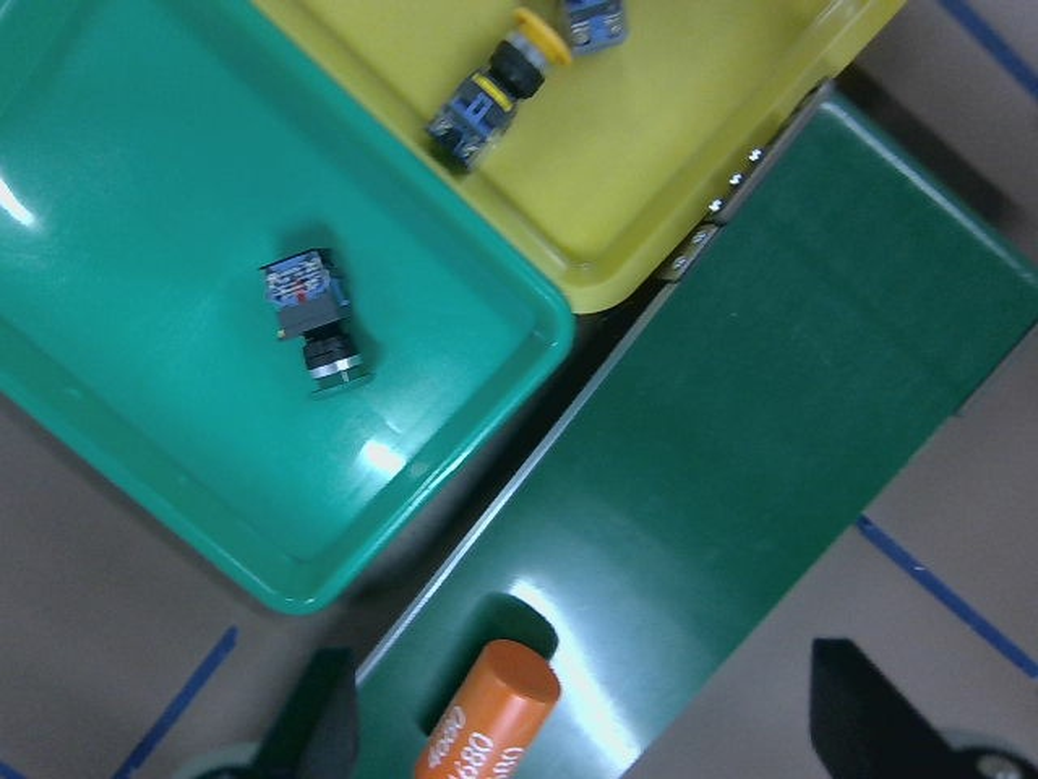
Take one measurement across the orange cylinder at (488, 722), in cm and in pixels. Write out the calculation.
Physical size: about 4.6 cm
Edges: (451, 700), (527, 746)
Size in pixels = sqrt((527 - 451)^2 + (746 - 700)^2) = 89 px
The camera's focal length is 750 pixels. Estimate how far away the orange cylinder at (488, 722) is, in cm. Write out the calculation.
Distance from the camera = focal length * physical size / size in pixels = 750 * 4.6 / 89 = 38.8 cm
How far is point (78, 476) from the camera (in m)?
0.46
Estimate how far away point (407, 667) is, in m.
0.41
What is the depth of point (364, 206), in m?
0.42
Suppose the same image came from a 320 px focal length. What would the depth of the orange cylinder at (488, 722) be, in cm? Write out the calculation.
Distance from the camera = focal length * physical size / size in pixels = 320 * 4.6 / 89 = 16.5 cm
